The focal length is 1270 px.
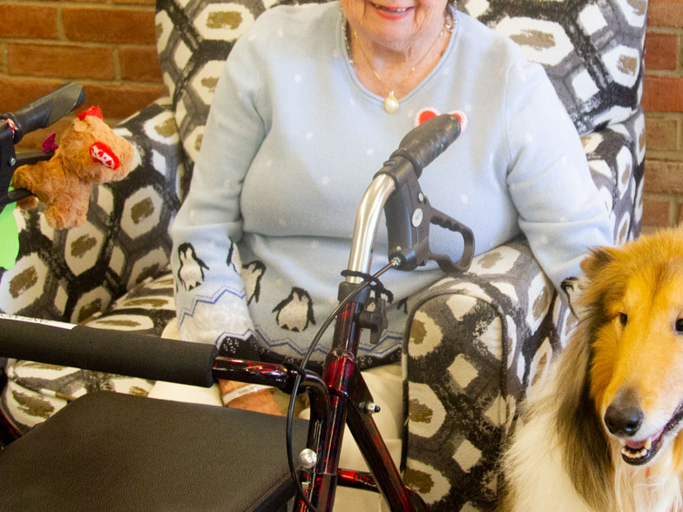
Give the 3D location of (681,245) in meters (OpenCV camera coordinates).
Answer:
(0.39, -0.01, 1.43)

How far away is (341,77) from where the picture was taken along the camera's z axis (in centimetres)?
192

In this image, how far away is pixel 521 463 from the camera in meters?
1.56

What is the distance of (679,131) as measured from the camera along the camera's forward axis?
2562 mm

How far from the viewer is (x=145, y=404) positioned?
5.57 feet

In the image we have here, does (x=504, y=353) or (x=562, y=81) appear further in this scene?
(x=562, y=81)

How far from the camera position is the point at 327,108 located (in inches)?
75.2

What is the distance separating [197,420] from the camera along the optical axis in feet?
5.36

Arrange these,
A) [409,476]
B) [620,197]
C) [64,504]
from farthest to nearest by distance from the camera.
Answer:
[620,197]
[409,476]
[64,504]

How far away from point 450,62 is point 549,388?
58 cm

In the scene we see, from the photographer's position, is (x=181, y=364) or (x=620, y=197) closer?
(x=181, y=364)

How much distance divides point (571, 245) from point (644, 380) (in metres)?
0.51

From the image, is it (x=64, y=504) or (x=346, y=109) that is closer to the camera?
(x=64, y=504)

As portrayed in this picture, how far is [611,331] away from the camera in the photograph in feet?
4.64

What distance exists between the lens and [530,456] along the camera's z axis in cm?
155

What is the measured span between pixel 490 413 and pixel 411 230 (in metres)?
0.34

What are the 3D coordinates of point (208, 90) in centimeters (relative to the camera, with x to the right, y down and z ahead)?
(-25, -31, 238)

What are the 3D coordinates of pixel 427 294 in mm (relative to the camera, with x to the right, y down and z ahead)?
(116, 52, 1712)

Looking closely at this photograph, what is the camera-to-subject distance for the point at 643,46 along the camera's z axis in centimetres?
229

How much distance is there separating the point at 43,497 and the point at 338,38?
0.84m

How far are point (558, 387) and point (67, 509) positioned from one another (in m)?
0.58

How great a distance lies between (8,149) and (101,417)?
0.36 meters

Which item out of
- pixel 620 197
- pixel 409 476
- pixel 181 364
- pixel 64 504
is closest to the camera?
pixel 181 364
